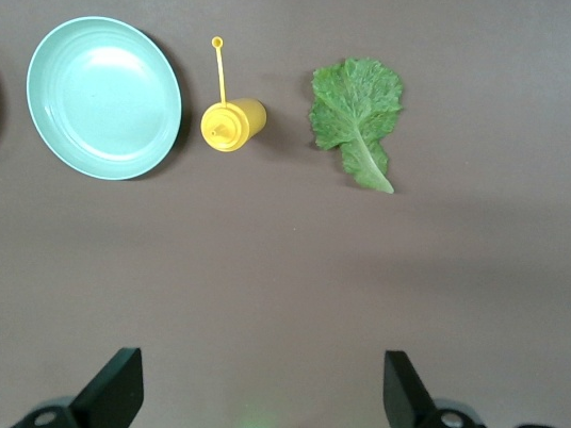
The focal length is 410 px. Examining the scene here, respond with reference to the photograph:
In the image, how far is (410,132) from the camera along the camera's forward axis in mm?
523

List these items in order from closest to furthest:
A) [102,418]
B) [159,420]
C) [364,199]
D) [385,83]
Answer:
[102,418] < [385,83] < [364,199] < [159,420]

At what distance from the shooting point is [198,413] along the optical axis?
679 millimetres

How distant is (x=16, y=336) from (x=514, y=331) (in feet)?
2.512

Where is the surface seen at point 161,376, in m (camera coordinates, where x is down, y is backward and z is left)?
(0.260, -0.663, 0.198)

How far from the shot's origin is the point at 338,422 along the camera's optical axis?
662 millimetres

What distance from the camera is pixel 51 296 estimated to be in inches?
25.07

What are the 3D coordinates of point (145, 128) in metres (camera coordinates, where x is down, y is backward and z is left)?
(-0.113, -0.542, 0.183)

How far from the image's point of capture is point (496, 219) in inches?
21.46

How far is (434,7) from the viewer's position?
0.477 meters

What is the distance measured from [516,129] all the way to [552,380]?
38.8cm

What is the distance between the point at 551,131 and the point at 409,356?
1.206 ft

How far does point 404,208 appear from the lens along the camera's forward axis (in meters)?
0.552

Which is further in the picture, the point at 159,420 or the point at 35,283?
the point at 159,420

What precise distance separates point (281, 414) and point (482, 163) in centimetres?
49.0

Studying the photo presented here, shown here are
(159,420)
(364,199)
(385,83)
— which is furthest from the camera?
(159,420)

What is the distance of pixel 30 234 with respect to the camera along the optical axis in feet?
1.997

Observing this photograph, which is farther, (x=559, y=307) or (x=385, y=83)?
(x=559, y=307)

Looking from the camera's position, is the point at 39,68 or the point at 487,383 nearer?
the point at 39,68

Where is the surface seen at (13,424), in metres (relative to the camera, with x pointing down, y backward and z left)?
(0.361, -0.714, 0.466)

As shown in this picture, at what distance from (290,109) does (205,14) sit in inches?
6.05

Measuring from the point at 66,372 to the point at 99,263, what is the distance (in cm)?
21.1

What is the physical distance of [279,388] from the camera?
0.652 metres
